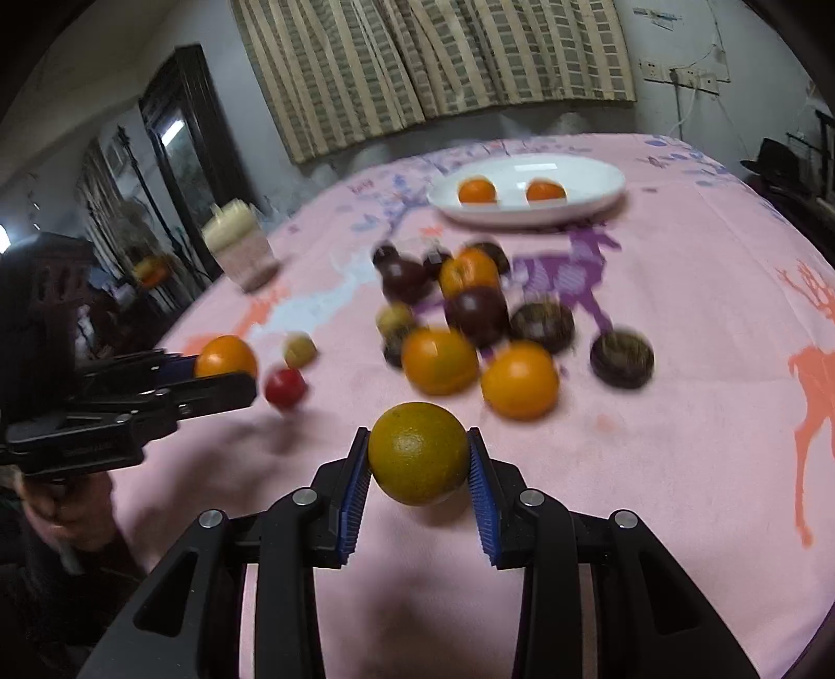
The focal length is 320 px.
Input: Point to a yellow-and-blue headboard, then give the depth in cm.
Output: I can't find the yellow-and-blue headboard in this picture.
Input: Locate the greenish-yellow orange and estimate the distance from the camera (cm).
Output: column 419, row 452, 9 centimetres
